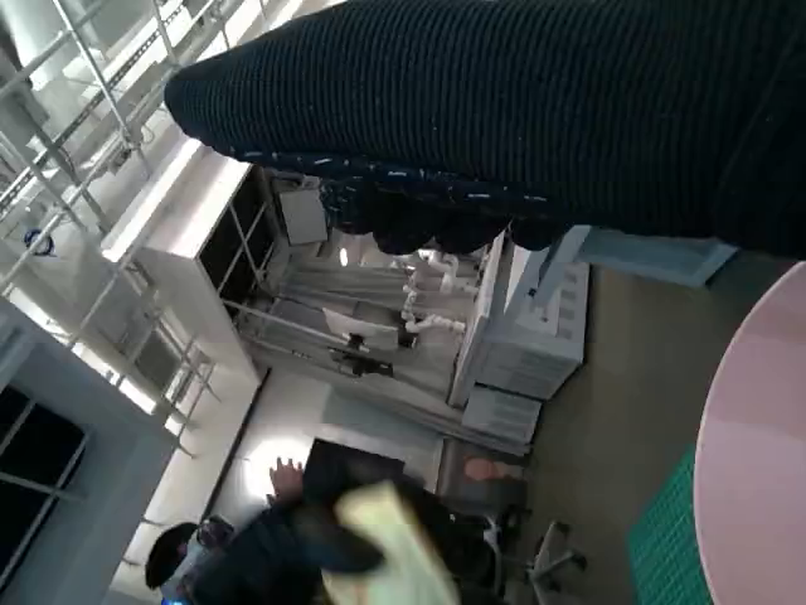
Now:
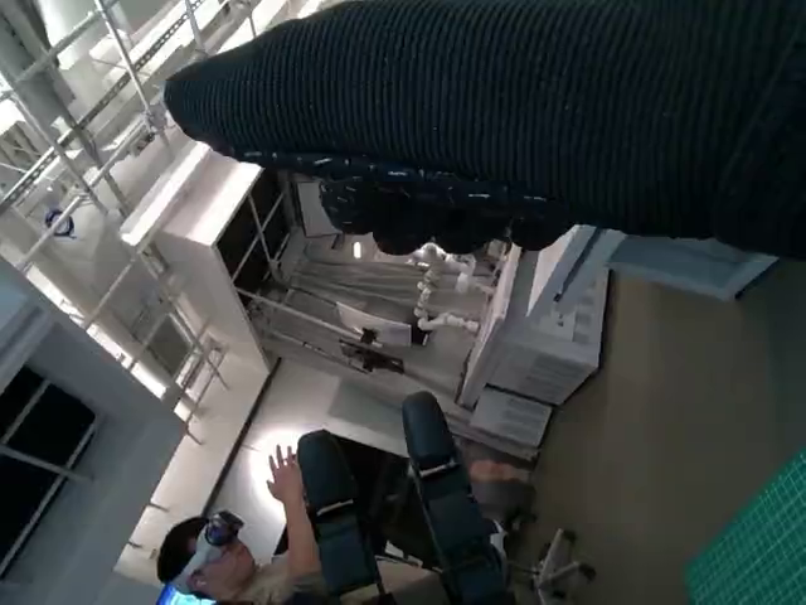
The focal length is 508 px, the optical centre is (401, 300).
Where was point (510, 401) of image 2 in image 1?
[499, 398]
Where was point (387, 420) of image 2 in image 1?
[380, 424]
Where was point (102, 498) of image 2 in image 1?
[95, 516]
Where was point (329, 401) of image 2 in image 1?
[321, 408]
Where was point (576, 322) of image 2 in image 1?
[559, 317]
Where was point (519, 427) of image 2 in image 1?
[510, 425]
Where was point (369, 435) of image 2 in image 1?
[362, 440]
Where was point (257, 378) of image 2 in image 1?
[248, 389]
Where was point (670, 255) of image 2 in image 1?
[641, 246]
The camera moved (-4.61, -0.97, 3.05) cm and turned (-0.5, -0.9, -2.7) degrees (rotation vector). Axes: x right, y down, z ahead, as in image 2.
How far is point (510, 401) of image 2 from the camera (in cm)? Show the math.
Match in image 1: (499, 398)
Lens distortion: small
Without the rotation = (499, 398) rotated by (0.5, 0.9, 2.7) degrees = (502, 398)
Disparity in x = 502 − 510 = -8 px, too small to triangulate
Depth by eye ≈ 405.5 cm
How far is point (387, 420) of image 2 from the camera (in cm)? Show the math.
Match in image 1: (380, 424)
Lens distortion: small
Without the rotation = (380, 424) rotated by (0.5, 0.9, 2.7) degrees = (382, 418)
Disparity in x = 382 − 387 = -5 px, too small to triangulate
Depth by eye ≈ 456.7 cm
